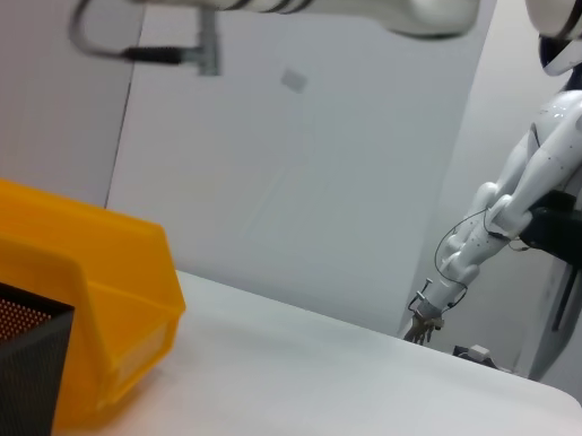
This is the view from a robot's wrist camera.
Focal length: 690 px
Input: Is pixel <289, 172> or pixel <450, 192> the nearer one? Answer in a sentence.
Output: I'd say pixel <289, 172>.
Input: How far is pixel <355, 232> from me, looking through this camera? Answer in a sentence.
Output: The camera is 84.8 cm from pixel <355, 232>.
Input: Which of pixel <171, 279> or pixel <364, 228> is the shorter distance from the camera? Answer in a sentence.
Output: The nearer one is pixel <171, 279>.
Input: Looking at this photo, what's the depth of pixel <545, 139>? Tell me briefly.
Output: Around 190.5 cm.
